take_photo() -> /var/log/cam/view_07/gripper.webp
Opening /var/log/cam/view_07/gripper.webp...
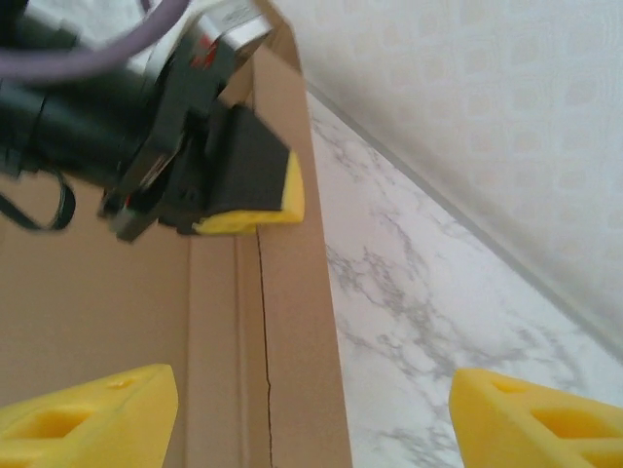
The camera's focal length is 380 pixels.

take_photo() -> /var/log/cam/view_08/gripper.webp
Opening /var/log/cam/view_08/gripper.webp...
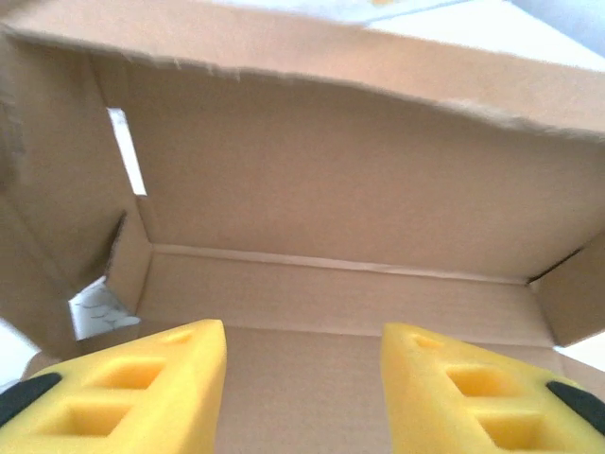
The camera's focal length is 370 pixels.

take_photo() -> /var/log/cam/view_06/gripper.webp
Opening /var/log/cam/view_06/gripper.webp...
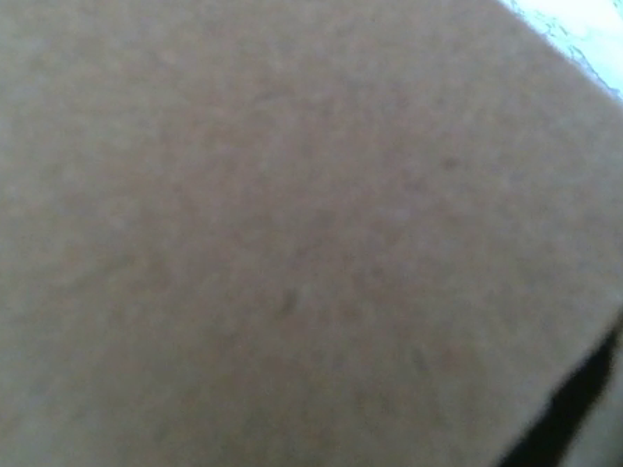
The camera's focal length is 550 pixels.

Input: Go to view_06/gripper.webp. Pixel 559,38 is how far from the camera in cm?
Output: 24.2 cm
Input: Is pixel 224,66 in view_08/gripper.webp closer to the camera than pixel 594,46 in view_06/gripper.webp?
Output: Yes
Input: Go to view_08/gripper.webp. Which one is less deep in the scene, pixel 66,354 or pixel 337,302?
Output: Pixel 66,354
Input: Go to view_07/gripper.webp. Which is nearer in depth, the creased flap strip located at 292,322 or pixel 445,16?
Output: The creased flap strip located at 292,322
